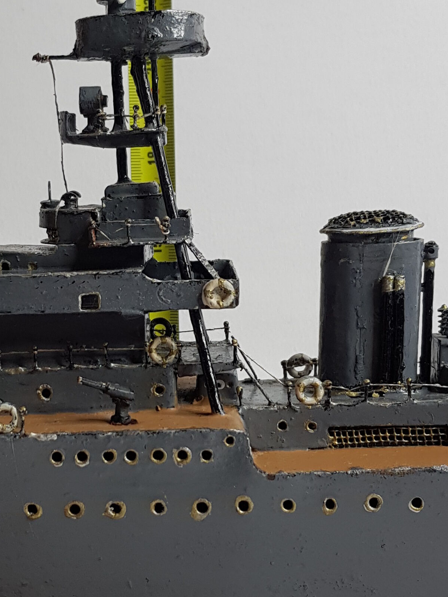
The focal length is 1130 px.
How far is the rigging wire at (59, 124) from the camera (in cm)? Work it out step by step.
Endpoints: (51, 60), (65, 192)
Actual span ≈ 3.3 cm
Apparent span = √((65 − 51)² + (192 − 60)²) = 133 px
Distance from the camera = focal length × actual span ÷ apparent span = 1130 × 3.3 ÷ 133 = 28.0 cm
